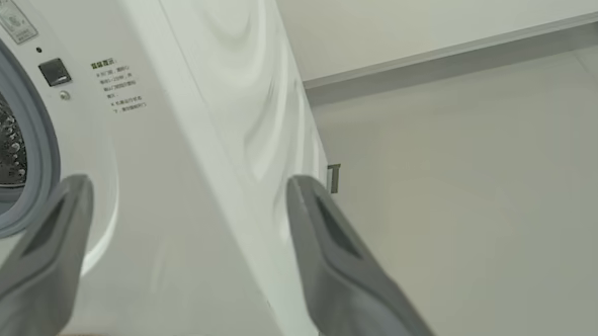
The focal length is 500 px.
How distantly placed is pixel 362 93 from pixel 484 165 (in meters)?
0.352

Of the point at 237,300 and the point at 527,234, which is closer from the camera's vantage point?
the point at 237,300

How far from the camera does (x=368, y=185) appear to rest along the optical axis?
889mm

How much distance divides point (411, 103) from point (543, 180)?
31.9cm

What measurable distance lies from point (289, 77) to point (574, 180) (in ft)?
1.372

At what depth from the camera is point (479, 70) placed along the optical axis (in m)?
1.096

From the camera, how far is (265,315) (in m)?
0.508

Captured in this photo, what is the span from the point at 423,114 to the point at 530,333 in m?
0.491

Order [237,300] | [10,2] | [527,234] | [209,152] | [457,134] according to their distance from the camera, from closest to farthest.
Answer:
[10,2] < [209,152] < [237,300] < [527,234] < [457,134]

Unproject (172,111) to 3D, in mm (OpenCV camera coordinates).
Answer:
(-96, -44, 370)

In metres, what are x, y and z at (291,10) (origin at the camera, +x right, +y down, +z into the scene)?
(-0.017, -0.300, 0.978)

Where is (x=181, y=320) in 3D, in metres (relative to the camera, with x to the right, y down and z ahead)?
(-0.125, 0.166, 0.521)

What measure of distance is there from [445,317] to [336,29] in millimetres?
577

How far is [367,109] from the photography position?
1.086 m

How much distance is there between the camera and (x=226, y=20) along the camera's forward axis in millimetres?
520

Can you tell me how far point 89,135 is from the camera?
1.328ft

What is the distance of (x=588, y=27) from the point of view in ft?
3.642

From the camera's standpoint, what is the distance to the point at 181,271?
1.555 ft

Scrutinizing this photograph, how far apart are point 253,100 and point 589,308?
0.437m

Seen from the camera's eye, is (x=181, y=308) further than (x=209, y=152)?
Yes

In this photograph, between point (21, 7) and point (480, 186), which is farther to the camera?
point (480, 186)

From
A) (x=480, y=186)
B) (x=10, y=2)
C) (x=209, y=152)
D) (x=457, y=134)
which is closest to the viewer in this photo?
(x=10, y=2)

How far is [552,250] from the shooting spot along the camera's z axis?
70.4cm
